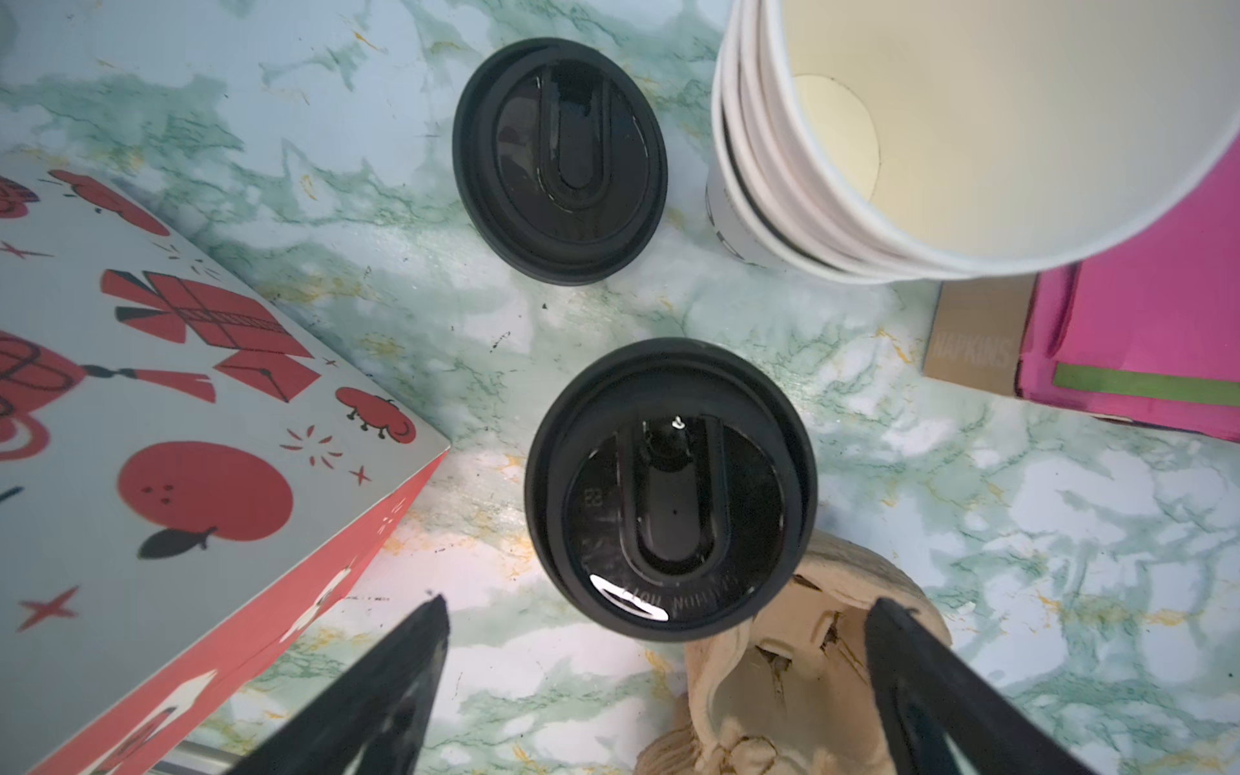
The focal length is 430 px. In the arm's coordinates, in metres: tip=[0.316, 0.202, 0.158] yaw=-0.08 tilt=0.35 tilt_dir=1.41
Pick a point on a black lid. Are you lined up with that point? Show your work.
Black lid: pixel (557, 138)
Going straight down, the gripper lands at: (646, 559)
Gap right in the picture: about -0.032 m
Gap up in the picture: about 0.126 m
Picture right, in the arm's axes = (cos(yaw), sin(yaw)) = (cos(-0.08), sin(-0.08)) = (0.997, -0.080)
Picture up, in the arm's axes = (-sin(yaw), cos(yaw)) = (0.080, 0.997)
Move = gap right * picture right + gap up * picture up = -0.032 * (0.997, -0.080) + 0.126 * (0.080, 0.997) = (-0.022, 0.128) m
New position = tip + move = (0.316, 0.202) + (-0.022, 0.128) = (0.294, 0.330) m
Length of the move = sqrt((-0.022)^2 + 0.128^2) = 0.130 m
Lined up (within 0.02 m)? 0.130 >= 0.02, so no
